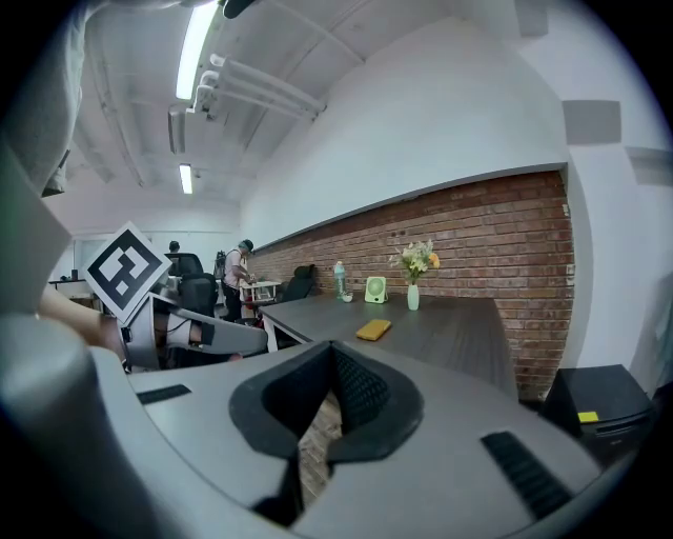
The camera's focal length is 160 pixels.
**Question:** Tell me how far into the scene the calculator at 373,328 sits, measured from the camera.
**Answer:** roughly 54 cm

**Question:** Distance from camera: which is greater, the surface at 281,214 or the surface at 415,131?
**Answer:** the surface at 281,214

**Question:** The surface at 207,343 from the calculator at 373,328, distance?
**Answer:** roughly 53 cm

**Question:** How far is the surface at 207,343 from where the picture was taken?
**Answer:** roughly 11 cm

**Question:** Could you estimate how far the surface at 334,324 is from the camera?
**Answer:** roughly 66 cm

**Question:** How far does the camera sit from the surface at 276,146?
**Answer:** roughly 231 cm

**Question:** From where the camera is, is the surface at 412,196 the more distant one compared to the surface at 443,333? (Y/N)
**Answer:** Y

